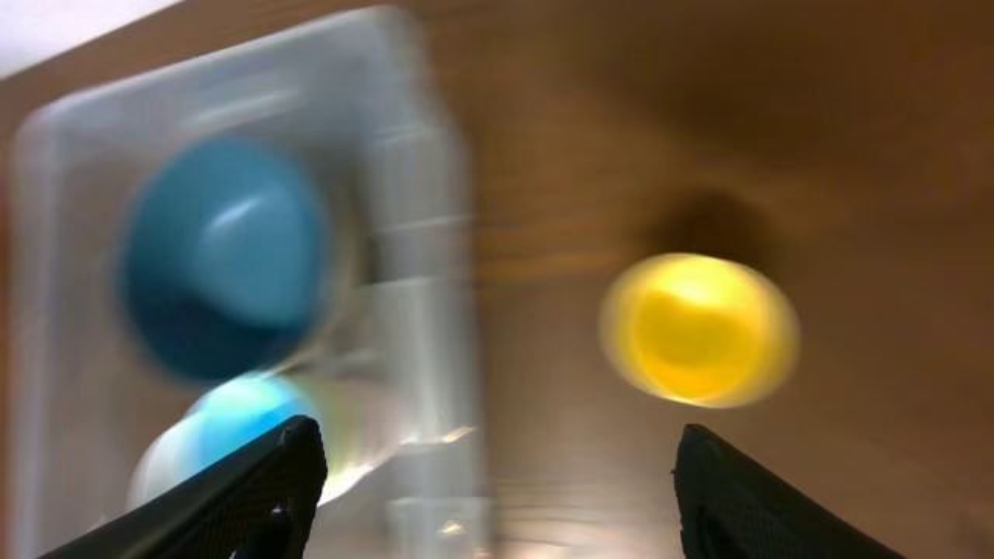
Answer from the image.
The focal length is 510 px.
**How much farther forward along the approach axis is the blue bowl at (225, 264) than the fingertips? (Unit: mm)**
About 280 mm along the axis.

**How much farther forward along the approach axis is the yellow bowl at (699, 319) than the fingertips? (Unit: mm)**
About 159 mm along the axis.

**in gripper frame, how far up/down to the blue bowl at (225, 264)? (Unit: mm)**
For the arm to point straight at the blue bowl at (225, 264), its up/down shift in the tool frame is 79 mm down.

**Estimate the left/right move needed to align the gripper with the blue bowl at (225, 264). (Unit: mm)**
Approximately 206 mm to the left.

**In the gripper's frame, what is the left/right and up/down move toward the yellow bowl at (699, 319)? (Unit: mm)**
Go 107 mm to the right and 58 mm down.

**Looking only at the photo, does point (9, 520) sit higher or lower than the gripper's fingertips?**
Point (9, 520) is lower in the photo.

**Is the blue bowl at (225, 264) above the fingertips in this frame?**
Yes.

